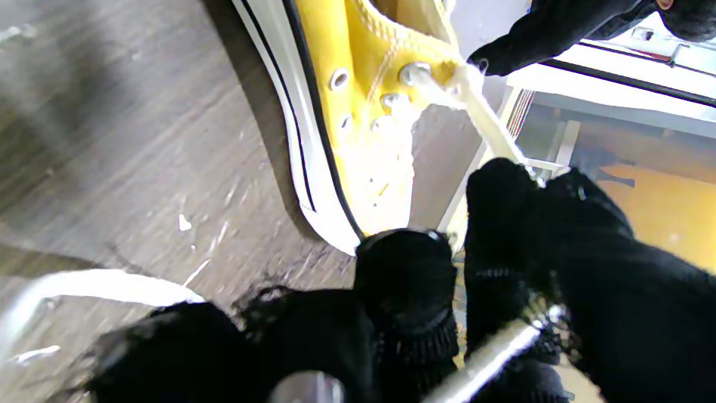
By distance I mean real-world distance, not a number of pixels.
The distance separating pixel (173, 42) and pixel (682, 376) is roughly 15.9 centimetres.
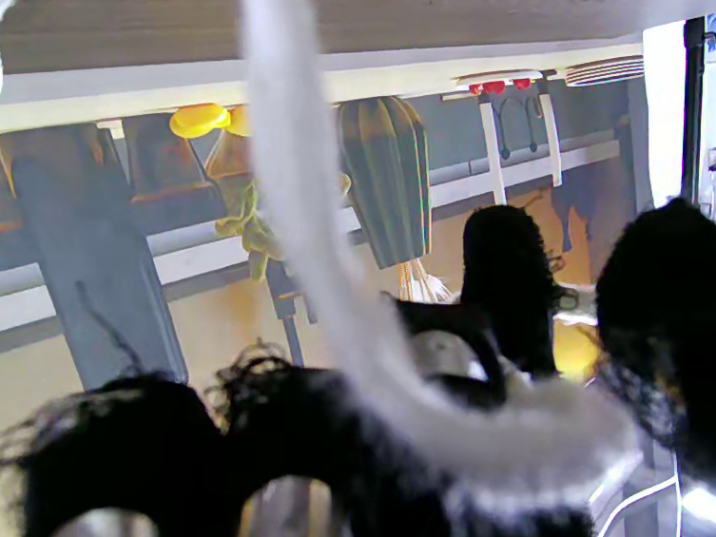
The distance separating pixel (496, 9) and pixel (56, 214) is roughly 35.2 centimetres.
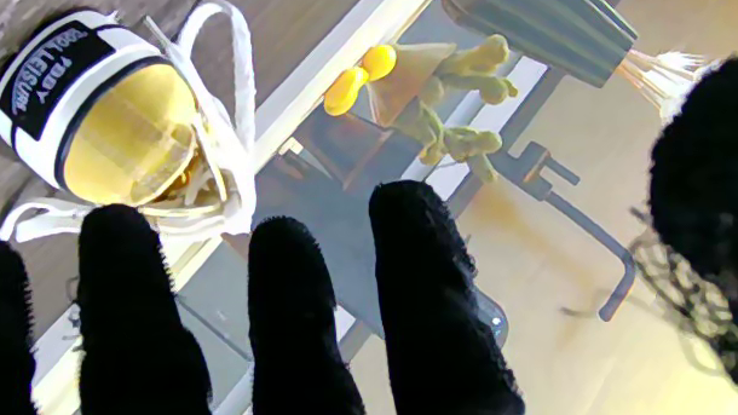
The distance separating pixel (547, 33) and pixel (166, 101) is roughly 49.5 centimetres.
